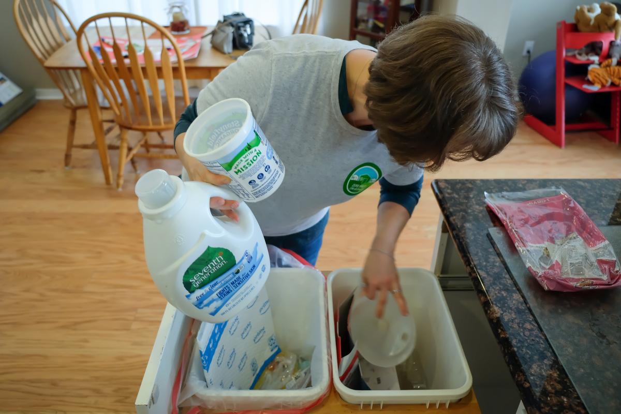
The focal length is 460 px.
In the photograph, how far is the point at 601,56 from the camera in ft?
8.43

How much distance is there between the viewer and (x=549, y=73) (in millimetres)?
2764

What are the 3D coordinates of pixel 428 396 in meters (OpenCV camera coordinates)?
(0.16, 0.26, 0.64)

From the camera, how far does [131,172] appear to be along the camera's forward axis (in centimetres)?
255

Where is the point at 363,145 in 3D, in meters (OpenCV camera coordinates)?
(0.09, -0.11, 0.81)

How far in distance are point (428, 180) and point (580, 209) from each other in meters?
1.70

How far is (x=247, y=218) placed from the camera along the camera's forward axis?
0.62 m

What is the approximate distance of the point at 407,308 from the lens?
78cm

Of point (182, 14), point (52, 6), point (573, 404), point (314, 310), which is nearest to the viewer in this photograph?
point (573, 404)

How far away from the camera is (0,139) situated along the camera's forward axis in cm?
283

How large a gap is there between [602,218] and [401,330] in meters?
0.41

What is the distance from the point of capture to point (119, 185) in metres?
2.38

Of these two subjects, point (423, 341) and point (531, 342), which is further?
point (423, 341)

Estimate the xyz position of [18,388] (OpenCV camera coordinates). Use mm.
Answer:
(-935, 582, 1476)

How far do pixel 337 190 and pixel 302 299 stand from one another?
22 cm

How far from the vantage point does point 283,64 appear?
754 mm

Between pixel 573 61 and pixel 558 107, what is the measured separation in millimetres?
268

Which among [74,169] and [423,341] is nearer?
[423,341]

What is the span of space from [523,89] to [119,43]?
1976 mm

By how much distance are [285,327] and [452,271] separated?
0.38 m

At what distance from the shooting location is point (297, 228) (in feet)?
3.53

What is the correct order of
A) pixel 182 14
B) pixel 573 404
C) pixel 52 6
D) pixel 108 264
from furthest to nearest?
pixel 52 6, pixel 182 14, pixel 108 264, pixel 573 404

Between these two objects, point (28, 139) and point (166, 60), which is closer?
point (166, 60)
